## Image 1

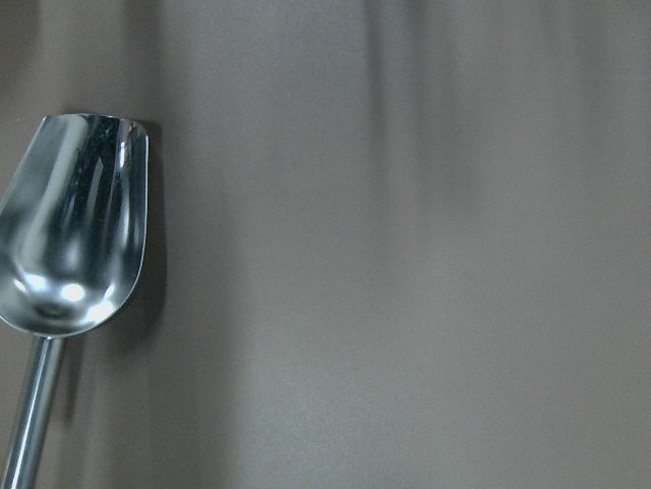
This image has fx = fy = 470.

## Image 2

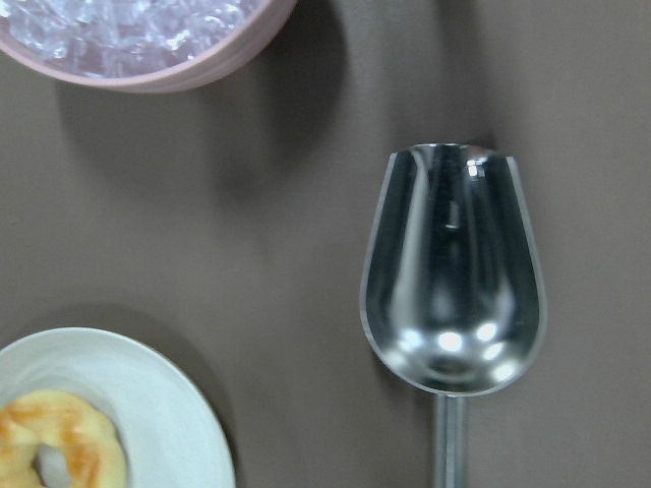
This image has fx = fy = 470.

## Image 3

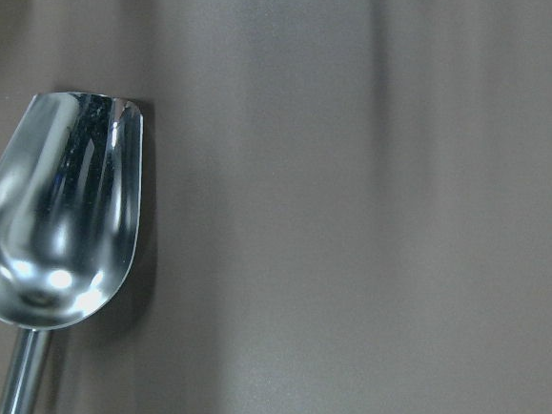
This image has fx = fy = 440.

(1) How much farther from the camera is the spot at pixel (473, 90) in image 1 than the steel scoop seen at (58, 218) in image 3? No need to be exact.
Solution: 7 centimeters.
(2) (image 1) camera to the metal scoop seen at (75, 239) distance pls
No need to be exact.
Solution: 29 centimeters.
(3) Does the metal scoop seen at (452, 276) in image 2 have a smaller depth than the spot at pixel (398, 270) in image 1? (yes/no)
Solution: Yes.
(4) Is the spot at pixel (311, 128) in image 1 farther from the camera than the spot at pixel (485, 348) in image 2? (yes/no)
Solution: Yes.
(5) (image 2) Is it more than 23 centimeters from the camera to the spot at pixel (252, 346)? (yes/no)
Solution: Yes.
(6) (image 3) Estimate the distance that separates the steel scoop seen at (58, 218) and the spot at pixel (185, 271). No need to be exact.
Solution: 8 centimeters.
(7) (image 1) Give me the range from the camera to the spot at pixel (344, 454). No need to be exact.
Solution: 33 centimeters.
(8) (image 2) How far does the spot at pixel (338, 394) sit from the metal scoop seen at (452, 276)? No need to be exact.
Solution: 11 centimeters.
